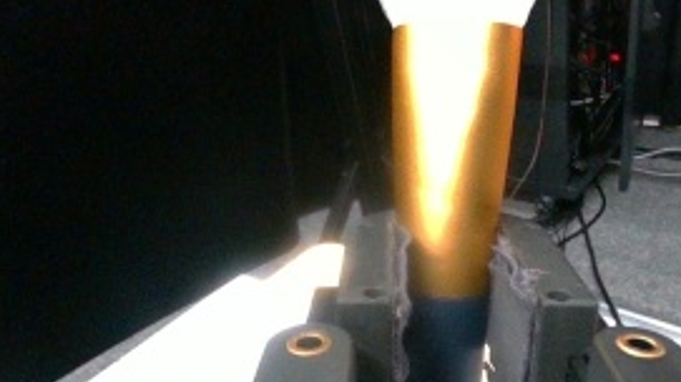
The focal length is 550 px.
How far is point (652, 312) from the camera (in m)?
1.247
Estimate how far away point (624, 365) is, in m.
0.067
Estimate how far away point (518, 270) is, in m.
0.083
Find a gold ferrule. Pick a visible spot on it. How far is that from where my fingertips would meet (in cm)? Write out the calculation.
Where the fingertips would meet: pixel (431, 267), depth ~ 11.2 cm
Gold ferrule: pixel (453, 56), depth ~ 8.3 cm
Forward = object depth - fingertip depth = 8.3 - 11.2 = -2.9 cm
Right of the fingertips ~ 0.1 cm
Down from the fingertips ~ -3.4 cm
Total distance = sqrt(forward**2 + right**2 + down**2) = sqrt((-2.9)**2 + 0.1**2 + (-3.4)**2) = 4.5 cm
